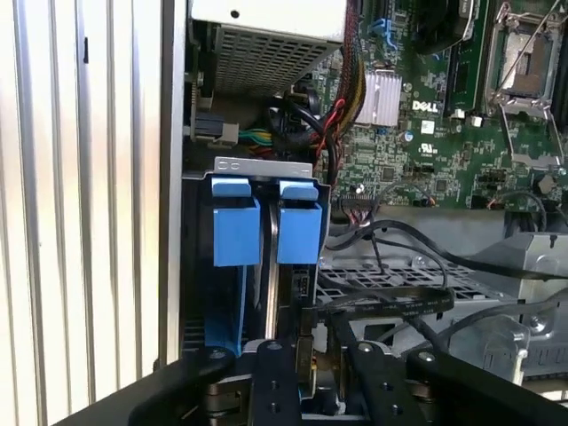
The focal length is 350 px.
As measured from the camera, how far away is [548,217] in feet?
1.23

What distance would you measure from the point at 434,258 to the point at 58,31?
1.214ft

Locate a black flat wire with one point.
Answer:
(382, 303)

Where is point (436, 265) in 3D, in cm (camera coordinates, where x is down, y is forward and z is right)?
(4.8, 34.7, 15.2)

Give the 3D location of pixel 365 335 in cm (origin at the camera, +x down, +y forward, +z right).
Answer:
(8.3, 24.8, 5.8)

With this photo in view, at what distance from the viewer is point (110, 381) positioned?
11.53 inches

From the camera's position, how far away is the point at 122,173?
279 millimetres

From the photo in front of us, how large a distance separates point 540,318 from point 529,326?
0.01 metres

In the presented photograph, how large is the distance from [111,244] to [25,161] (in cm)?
8.7

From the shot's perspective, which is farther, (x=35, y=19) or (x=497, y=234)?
(x=497, y=234)

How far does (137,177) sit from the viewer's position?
11.09 inches

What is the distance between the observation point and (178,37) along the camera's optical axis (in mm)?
124

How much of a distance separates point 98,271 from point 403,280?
25.4 centimetres

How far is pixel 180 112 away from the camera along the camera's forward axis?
0.13m

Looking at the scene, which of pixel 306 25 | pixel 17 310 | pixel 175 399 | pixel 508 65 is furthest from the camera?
pixel 508 65

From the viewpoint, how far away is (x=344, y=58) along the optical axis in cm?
22.4

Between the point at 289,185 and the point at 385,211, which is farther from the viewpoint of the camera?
the point at 385,211

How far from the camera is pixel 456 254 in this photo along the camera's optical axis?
369 mm
